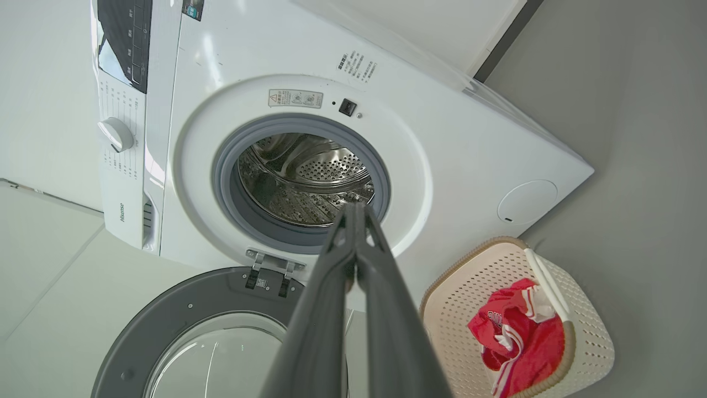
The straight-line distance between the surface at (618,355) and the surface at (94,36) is 35 in.
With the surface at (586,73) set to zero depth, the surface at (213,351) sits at -3 in.
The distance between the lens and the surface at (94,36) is 14 in.
